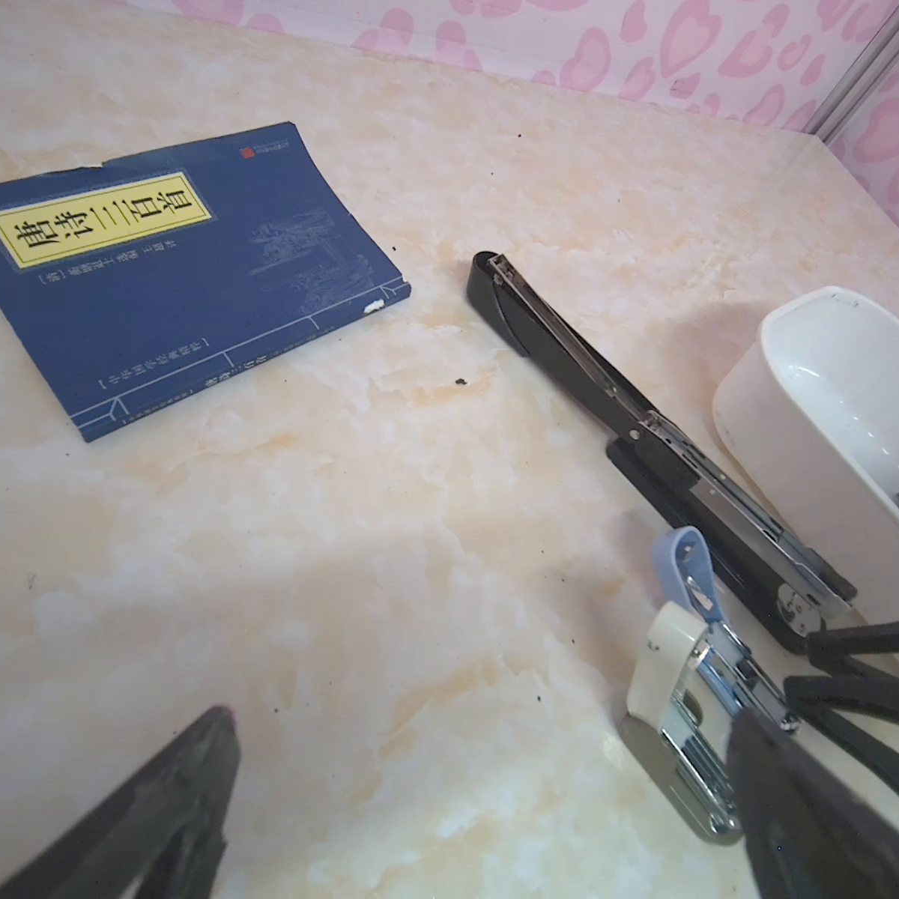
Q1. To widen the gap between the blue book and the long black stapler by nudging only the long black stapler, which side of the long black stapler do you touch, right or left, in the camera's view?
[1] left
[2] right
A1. 1

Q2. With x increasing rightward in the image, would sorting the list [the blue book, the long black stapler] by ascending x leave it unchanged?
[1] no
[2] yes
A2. 2

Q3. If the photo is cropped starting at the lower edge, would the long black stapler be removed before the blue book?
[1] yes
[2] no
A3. 1

